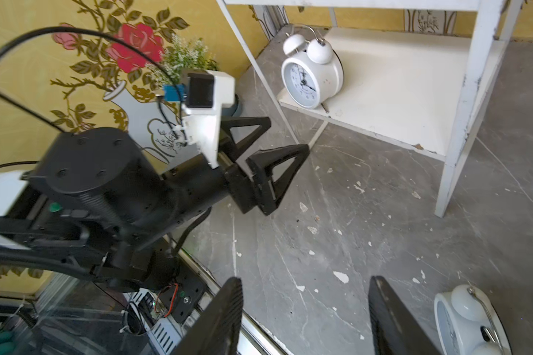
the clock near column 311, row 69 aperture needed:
81 mm
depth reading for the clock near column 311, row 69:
319 mm
